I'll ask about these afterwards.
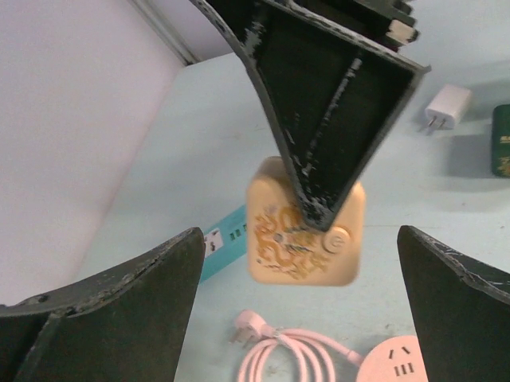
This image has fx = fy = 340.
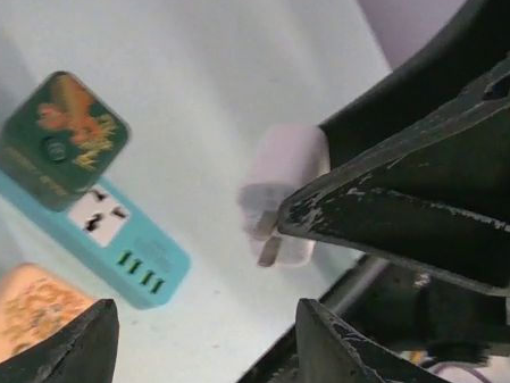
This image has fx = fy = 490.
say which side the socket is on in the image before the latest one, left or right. Right.
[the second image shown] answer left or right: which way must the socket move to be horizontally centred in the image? Right.
